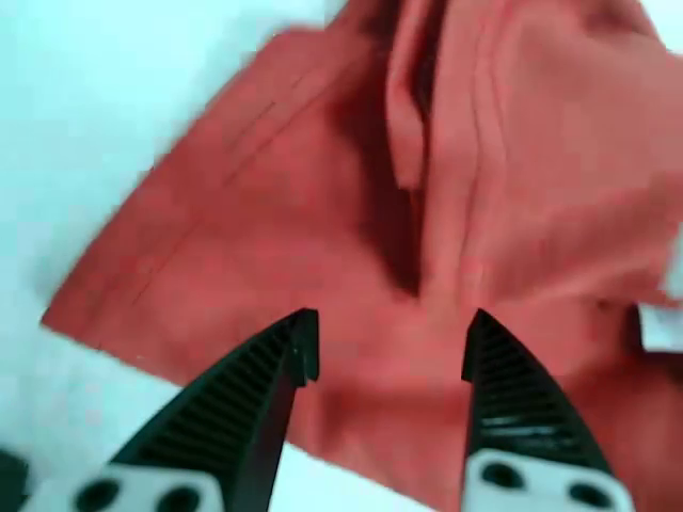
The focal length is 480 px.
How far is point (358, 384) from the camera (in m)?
0.176
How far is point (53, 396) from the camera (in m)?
0.174
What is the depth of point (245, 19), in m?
0.132
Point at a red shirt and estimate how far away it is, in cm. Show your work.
Position in the image: (512, 160)
Endpoints: (81, 256), (670, 256)
Span in pixels = 670 − 81 = 589 px
Actual span ≈ 18.6 cm
Distance = focal length × actual span / span in pixels = 480 × 18.6 / 589 = 15.2 cm
